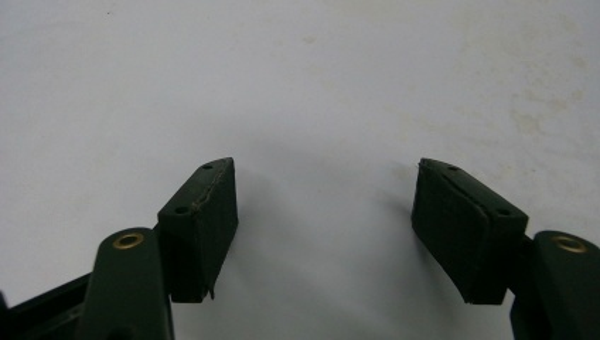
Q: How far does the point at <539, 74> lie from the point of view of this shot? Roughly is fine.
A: Close to 0.14 m.
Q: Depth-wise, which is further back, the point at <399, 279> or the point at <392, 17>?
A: the point at <392, 17>
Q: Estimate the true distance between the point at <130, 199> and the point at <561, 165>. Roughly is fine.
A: About 0.16 m, straight-line.
